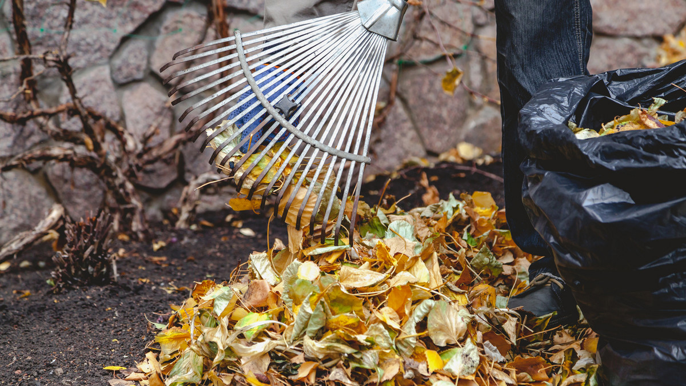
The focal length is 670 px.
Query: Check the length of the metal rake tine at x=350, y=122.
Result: roughly 13.3 in
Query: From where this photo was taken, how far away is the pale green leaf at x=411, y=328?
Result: roughly 37.5 in
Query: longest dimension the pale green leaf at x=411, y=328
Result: roughly 3.4 in
